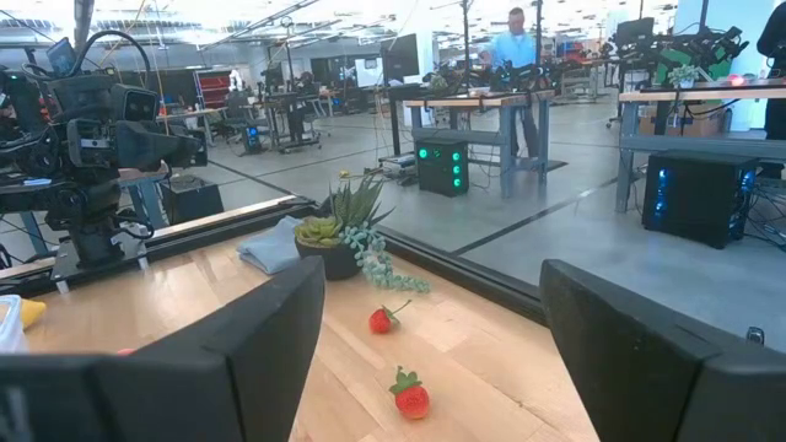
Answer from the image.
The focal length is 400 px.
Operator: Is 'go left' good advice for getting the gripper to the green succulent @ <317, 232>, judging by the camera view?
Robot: yes
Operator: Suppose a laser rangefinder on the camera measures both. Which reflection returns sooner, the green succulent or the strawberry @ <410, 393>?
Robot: the strawberry
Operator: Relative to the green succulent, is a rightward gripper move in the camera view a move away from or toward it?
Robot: away from
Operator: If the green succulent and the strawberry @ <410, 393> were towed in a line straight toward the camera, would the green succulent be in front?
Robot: no
